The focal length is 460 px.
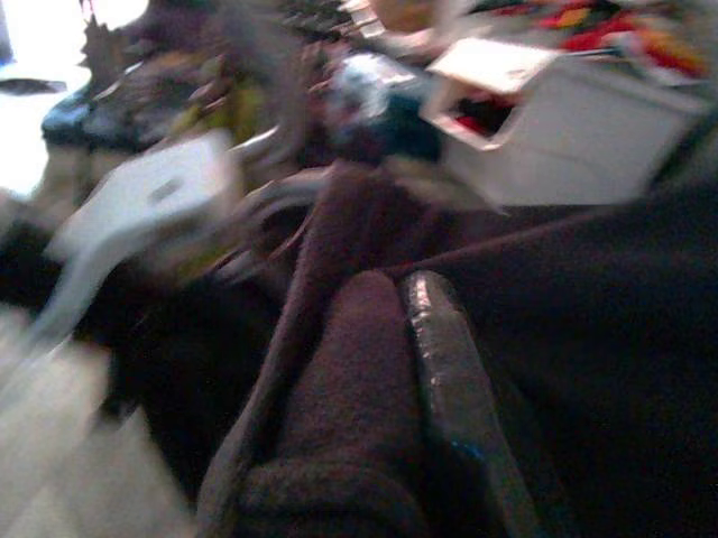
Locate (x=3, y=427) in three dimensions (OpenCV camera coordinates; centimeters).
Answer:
(-68.8, 31.8, 87.3)

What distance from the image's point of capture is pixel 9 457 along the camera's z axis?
841 millimetres

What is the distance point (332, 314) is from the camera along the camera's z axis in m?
0.073

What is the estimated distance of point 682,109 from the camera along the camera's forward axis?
33.23 inches

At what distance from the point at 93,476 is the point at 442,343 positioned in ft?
3.303

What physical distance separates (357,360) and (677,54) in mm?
1146

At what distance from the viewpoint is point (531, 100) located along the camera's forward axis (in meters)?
0.786

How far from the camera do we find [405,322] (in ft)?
0.231

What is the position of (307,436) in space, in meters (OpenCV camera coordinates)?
(-0.006, 0.022, 0.056)

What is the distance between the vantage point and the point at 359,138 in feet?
2.641

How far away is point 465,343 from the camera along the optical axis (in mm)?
64

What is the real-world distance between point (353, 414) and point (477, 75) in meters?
0.939

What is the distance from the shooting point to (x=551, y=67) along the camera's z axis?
773 millimetres

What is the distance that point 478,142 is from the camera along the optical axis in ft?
2.943

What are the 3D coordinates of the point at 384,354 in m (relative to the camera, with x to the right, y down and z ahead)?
(0.004, 0.013, 0.063)
